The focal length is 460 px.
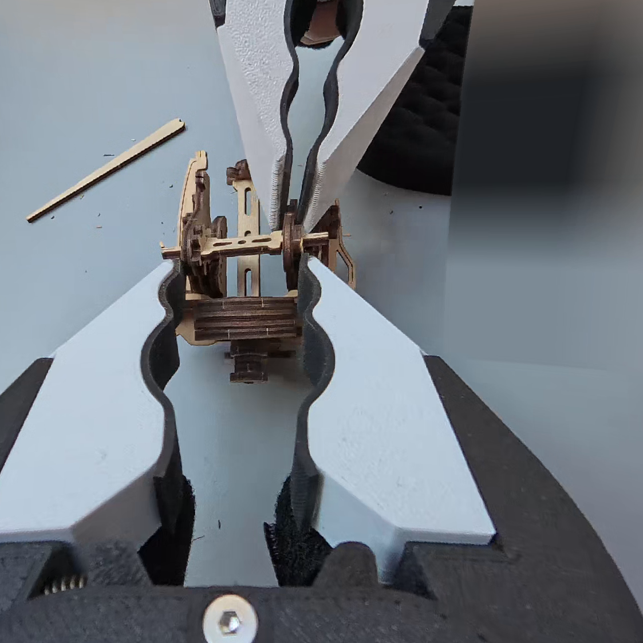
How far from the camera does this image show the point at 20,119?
0.26 metres

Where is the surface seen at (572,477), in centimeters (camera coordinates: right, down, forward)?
(8.9, 5.7, 19.2)

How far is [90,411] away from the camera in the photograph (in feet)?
0.25

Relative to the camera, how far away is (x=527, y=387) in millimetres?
205

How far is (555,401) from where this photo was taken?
0.20 meters

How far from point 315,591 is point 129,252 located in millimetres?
206

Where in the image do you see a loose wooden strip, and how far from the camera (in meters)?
(111, 168), 0.240 meters

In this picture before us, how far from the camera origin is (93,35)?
0.954ft

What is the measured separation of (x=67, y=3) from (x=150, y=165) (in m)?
0.18

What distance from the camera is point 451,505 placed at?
0.234 ft

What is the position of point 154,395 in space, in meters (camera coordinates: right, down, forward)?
(-0.031, 0.014, 0.081)

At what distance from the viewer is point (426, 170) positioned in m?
0.23

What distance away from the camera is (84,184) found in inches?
9.27

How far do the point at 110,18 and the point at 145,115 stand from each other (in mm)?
107
